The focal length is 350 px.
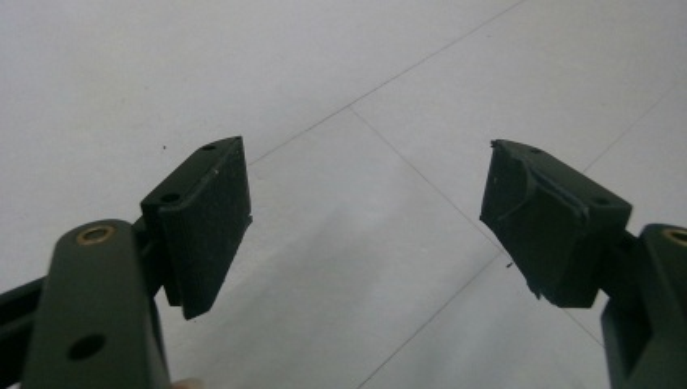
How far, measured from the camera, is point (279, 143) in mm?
156

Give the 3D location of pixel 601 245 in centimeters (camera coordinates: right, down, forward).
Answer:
(5.5, 1.1, 7.4)

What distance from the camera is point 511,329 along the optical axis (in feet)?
0.411

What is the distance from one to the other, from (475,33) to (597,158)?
98mm

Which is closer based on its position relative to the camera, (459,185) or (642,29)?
(459,185)

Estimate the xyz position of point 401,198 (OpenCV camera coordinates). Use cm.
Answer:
(2.5, 0.2, 15.0)

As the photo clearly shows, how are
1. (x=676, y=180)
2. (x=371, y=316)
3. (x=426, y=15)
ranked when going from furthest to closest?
(x=426, y=15)
(x=676, y=180)
(x=371, y=316)

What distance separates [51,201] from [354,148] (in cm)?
12.5

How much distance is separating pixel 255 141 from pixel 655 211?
18.0 cm

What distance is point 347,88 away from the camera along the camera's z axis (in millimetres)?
173

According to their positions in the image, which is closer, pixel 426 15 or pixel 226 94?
pixel 226 94

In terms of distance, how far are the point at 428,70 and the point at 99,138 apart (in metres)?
0.162

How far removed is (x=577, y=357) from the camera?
123 mm

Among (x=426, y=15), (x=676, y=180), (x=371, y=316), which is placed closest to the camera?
(x=371, y=316)

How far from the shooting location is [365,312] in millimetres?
128

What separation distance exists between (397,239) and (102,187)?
12.1 cm

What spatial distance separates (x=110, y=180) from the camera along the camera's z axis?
14.3 centimetres

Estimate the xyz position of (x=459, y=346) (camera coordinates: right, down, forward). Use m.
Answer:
(0.041, 0.054, 0.123)

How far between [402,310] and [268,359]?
0.050 meters

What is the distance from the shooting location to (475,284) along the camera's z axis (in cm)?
13.3

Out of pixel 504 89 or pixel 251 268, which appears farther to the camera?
pixel 504 89

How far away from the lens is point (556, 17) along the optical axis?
0.221m

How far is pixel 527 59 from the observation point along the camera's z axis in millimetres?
198
